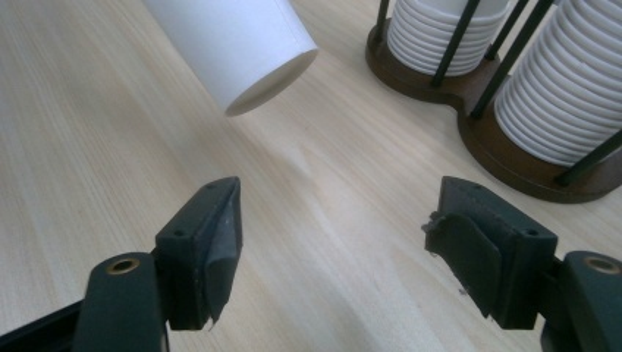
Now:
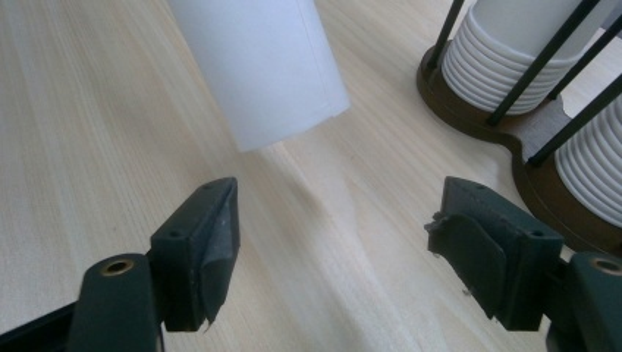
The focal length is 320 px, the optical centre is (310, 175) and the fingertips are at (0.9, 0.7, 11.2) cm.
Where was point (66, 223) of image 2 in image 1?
[31, 211]
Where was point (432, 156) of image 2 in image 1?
[382, 120]
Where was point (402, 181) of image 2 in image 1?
[356, 144]
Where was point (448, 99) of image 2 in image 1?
[394, 67]
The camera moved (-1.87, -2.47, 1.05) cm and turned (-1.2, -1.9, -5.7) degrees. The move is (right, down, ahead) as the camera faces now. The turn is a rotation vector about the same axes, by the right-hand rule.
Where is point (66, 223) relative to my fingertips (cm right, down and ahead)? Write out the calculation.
In image 1: (31, 211)
Lens distortion: small
Without the rotation = (31, 211) rotated by (1.2, 1.9, 5.7) degrees = (48, 177)
Disparity in y = 177 - 223 = -46 px
Pixels from centre = 177 - 175 = 2 px
Depth = (focal length * move down - pixels from centre * move ahead) / disparity = (320 * (-2.47) - 2 * 1.05) / (-46) = (-790.4 - 2.1) / (-46) = -792.5 / (-46) = 17.2 cm
Right of the camera = (x - centre x) * depth / focal length = (66 - 310) * 17.2 / 320 = -13.1 cm
Down from the camera = (y - centre y) * depth / focal length = (223 - 175) * 17.2 / 320 = 2.6 cm
From the fingertips = (right, down, depth) - fingertips = (-13.1, 2.6, 17.2) - (0.9, 0.7, 11.2) = (-14.0, 1.9, 6.0) cm
Is that point where the fingertips would close? no
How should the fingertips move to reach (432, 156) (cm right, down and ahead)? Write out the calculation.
In image 1: (382, 120)
Lens distortion: small
Without the rotation = (382, 120) rotated by (1.2, 1.9, 5.7) degrees = (399, 121)
Disparity in y = 121 - 156 = -35 px
Pixels from centre = 121 - 175 = -54 px
Depth = (focal length * move down - pixels from centre * move ahead) / disparity = (320 * (-2.47) - (-54) * 1.05) / (-35) = (-790.4 - (-56.7)) / (-35) = -733.7 / (-35) = 21.0 cm
Right of the camera = (x - centre x) * depth / focal length = (432 - 310) * 21.0 / 320 = 8.0 cm
Down from the camera = (y - centre y) * depth / focal length = (156 - 175) * 21.0 / 320 = -1.2 cm
From the fingertips = (right, down, depth) - fingertips = (8.0, -1.2, 21.0) - (0.9, 0.7, 11.2) = (7.1, -1.9, 9.8) cm
Is that point where the fingertips would close? no
